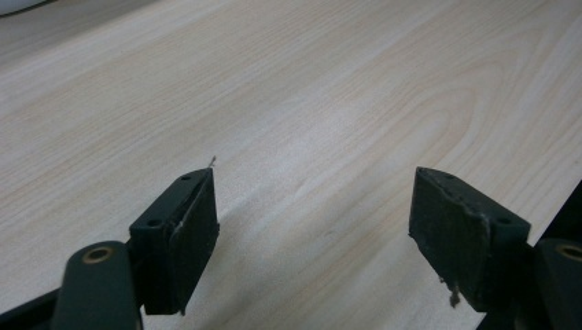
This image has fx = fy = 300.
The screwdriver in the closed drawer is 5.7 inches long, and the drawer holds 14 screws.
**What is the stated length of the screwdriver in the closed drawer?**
The screwdriver is stated to be 5.7 inches long.

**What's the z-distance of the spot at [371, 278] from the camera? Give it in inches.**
Roughly 4.4 in

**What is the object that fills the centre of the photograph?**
A wood-grain tabletop

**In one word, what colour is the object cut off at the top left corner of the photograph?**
White

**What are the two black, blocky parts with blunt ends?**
Gripper fingers

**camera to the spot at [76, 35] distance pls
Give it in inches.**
Roughly 5.9 in

